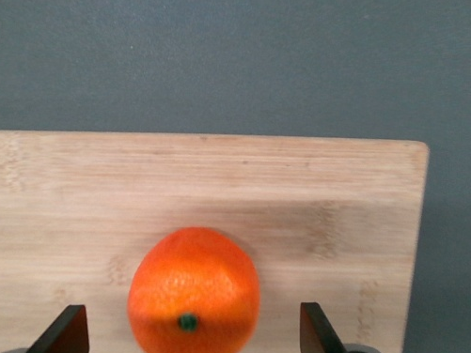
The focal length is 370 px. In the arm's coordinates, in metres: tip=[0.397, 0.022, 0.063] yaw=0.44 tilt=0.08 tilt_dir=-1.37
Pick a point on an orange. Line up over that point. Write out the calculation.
Orange: pixel (194, 289)
Spot straight below the gripper: (196, 317)
Offset right in the image ≈ 0.000 m
Offset up in the image ≈ 0.013 m
Image right, in the arm's axes = (cos(yaw), sin(yaw)) = (cos(0.44), sin(0.44)) = (0.905, 0.426)
Image up, in the arm's axes = (-sin(yaw), cos(yaw)) = (-0.426, 0.905)
Move = offset right · image right + offset up · image up = 0.000 · (0.905, 0.426) + 0.013 · (-0.426, 0.905) = (-0.006, 0.012) m
Goal = tip + move = (0.397, 0.022) + (-0.006, 0.012) = (0.391, 0.034) m
Length of the move = √((-0.006)² + 0.012²) = 0.013 m
Lined up before the move (within 0.02 m)? 0.013 < 0.02, so yes
